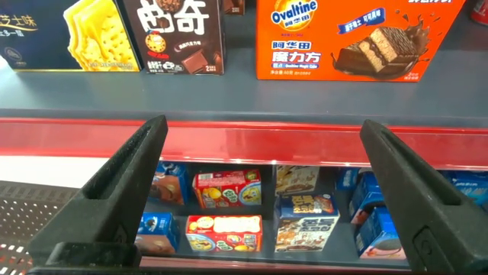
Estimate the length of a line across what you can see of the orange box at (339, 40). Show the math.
Real span ≈ 15.8 cm
Edge pixels: (257, 40), (441, 40)
Span in pixels = 441 - 257 = 184 px
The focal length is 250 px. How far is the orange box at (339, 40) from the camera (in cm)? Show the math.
Distance = focal length × real span / span in pixels = 250 × 15.8 / 184 = 21.5 cm
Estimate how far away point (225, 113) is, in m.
0.23
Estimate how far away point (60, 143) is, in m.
0.25
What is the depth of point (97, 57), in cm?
27.3
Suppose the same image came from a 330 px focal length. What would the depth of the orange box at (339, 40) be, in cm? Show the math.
Distance = focal length × real span / span in pixels = 330 × 15.8 / 184 = 28.3 cm
